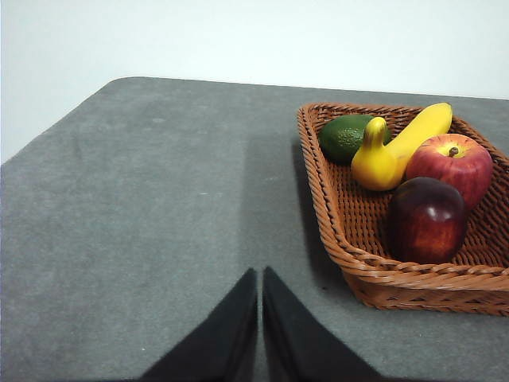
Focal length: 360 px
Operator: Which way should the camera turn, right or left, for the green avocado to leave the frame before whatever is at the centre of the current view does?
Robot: left
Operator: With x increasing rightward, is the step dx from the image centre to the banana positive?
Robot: yes
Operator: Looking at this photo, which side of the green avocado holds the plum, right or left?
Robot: right
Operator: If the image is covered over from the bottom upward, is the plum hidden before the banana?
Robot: yes
